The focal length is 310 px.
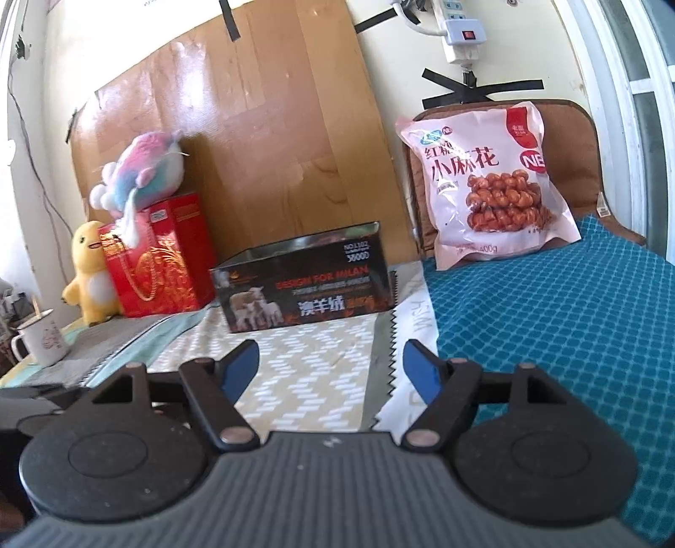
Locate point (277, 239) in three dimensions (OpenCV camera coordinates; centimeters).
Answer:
(-8.7, -5.5, 50.9)

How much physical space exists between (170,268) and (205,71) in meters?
0.347

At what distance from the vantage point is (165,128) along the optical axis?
0.480 meters

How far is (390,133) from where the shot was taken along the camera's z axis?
43.4 centimetres

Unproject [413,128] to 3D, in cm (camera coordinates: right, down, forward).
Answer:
(11.2, -19.7, 38.8)

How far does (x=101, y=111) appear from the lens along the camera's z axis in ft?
1.588

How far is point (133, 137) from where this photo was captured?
0.494 meters

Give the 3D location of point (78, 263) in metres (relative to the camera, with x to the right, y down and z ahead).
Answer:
(-0.488, -0.018, 0.462)

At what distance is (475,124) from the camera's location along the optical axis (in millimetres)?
349

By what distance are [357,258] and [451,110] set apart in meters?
0.280

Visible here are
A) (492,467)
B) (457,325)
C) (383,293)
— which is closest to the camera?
(492,467)

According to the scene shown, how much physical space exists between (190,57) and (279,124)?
0.784ft

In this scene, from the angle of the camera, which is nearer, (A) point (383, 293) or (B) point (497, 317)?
(B) point (497, 317)

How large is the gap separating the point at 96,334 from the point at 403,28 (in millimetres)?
707

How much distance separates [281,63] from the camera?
0.414 metres

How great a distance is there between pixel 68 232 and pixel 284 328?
71.8 centimetres

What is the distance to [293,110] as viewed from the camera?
432 mm

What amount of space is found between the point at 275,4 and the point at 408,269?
49.0 centimetres

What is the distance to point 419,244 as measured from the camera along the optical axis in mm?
464

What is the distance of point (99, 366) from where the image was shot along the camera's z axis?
284 mm

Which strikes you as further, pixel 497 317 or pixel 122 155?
pixel 122 155

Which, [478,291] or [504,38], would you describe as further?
[504,38]

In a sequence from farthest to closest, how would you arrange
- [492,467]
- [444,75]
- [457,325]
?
[444,75] → [457,325] → [492,467]
